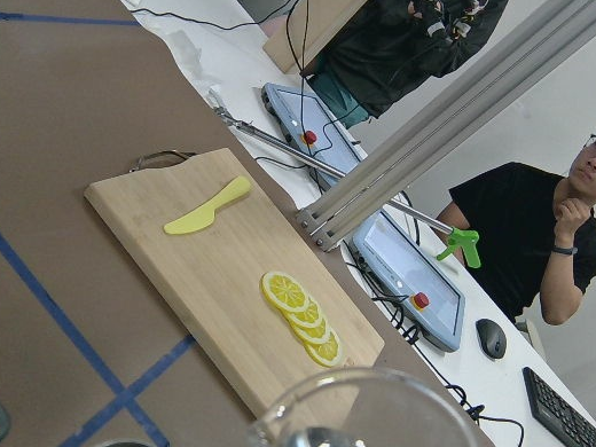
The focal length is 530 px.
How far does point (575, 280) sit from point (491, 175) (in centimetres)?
41.0

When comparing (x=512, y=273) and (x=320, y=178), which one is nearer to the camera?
(x=320, y=178)

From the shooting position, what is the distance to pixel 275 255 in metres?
0.630

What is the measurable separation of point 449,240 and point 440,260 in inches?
2.73

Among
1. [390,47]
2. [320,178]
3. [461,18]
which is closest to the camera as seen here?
[320,178]

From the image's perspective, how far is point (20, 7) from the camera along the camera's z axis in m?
0.610

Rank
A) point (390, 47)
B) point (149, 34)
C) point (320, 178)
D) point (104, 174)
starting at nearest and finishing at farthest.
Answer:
1. point (104, 174)
2. point (149, 34)
3. point (320, 178)
4. point (390, 47)

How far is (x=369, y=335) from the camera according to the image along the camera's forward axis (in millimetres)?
666

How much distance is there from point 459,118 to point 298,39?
2.618 ft

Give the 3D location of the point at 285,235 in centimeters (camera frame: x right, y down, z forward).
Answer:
(-1.5, 1.5, 67.1)

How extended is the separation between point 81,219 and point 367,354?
356mm

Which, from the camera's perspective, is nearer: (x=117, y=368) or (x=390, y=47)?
(x=117, y=368)

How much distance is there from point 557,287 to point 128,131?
138.7 cm

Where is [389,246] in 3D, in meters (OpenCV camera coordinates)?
(0.188, 0.048, 1.088)

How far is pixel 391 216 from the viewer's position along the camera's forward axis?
124.0 centimetres

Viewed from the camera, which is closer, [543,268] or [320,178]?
[320,178]

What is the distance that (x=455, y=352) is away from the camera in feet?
3.538

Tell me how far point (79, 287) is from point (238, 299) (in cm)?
15.6

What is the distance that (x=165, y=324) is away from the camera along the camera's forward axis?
0.483 m

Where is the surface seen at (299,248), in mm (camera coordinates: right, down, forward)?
(2, 31, 674)

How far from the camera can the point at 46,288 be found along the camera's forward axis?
0.425m

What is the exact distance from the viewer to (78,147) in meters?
0.542

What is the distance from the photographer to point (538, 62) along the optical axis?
0.560m
